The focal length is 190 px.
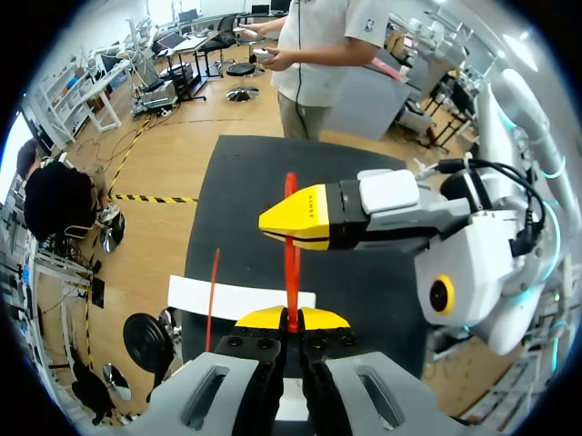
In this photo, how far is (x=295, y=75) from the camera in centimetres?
54.8

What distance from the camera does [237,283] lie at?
419 mm

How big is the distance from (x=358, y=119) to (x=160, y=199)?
1.847 m

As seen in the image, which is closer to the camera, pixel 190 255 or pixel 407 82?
pixel 190 255

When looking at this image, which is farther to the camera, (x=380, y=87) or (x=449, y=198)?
(x=380, y=87)

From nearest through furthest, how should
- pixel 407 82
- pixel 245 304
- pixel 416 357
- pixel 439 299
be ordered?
pixel 439 299 < pixel 245 304 < pixel 416 357 < pixel 407 82

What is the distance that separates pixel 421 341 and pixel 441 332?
2.561ft

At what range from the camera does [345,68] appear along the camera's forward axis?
51.3 cm

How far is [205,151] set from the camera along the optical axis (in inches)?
57.28

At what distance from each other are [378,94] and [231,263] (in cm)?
162.5

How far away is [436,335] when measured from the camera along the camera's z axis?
83.0 centimetres

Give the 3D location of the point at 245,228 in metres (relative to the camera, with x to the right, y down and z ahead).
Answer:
(-0.123, 0.009, 0.468)

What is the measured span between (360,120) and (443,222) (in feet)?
5.926

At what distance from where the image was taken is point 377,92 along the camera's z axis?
1186mm

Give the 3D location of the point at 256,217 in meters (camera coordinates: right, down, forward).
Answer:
(-0.097, -0.018, 0.481)

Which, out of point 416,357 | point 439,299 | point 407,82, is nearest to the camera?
point 439,299

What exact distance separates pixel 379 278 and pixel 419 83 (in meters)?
1.713

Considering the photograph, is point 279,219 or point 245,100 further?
point 245,100

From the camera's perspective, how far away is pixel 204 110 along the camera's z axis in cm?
165.3

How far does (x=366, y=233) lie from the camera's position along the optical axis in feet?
0.368

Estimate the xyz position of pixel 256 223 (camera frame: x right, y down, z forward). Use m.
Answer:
(-0.096, -0.002, 0.475)

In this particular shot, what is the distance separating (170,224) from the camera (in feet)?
3.941

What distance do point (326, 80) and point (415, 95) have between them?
6.418ft
